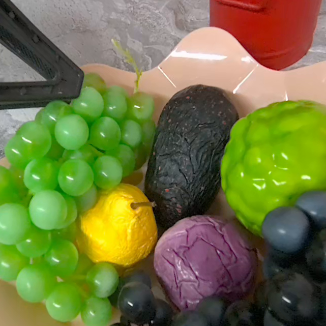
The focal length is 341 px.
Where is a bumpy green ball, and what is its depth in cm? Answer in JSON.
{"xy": [295, 156], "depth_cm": 15.6}
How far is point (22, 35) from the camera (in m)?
0.17
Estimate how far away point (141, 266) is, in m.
0.21
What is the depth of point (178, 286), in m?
0.17
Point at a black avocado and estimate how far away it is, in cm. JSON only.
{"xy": [189, 151], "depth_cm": 20.4}
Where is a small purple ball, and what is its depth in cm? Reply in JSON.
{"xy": [206, 262], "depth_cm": 17.0}
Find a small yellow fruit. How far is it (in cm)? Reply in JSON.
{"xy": [116, 225], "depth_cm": 19.0}
